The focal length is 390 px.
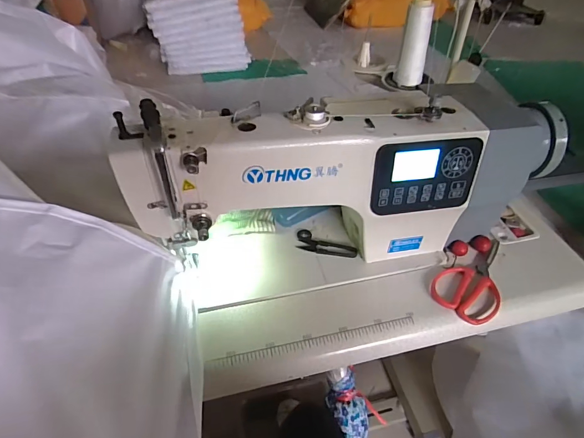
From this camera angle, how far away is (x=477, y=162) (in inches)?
20.27

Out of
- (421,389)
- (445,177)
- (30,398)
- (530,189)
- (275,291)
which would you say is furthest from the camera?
(530,189)

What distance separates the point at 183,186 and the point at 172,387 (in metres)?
0.240

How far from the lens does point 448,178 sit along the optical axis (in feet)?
1.707

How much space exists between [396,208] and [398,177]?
1.97 inches

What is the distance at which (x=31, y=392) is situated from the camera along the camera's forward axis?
1.350ft

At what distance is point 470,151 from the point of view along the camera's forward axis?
0.503 meters

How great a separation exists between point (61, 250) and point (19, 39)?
118.4 centimetres

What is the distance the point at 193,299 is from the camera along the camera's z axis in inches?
21.83

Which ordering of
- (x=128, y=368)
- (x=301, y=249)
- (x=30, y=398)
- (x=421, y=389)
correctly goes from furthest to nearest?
(x=421, y=389) > (x=301, y=249) > (x=128, y=368) > (x=30, y=398)

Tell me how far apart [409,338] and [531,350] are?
15.82 inches

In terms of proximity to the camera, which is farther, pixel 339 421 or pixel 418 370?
pixel 418 370

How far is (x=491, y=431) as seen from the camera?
69.7 cm

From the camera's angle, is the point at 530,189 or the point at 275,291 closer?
the point at 275,291

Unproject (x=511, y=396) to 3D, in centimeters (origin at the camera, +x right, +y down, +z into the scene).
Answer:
(43.4, 35.2, 70.8)

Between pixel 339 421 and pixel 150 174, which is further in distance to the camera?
pixel 339 421

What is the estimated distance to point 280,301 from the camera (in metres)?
0.559

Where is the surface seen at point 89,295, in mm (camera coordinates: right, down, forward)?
(-242, 94, 482)

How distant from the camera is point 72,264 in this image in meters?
0.490

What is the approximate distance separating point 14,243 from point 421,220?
531mm

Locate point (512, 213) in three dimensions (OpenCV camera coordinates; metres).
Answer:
(0.426, -0.010, 0.714)

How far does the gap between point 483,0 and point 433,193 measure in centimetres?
43.3

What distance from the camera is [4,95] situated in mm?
1030
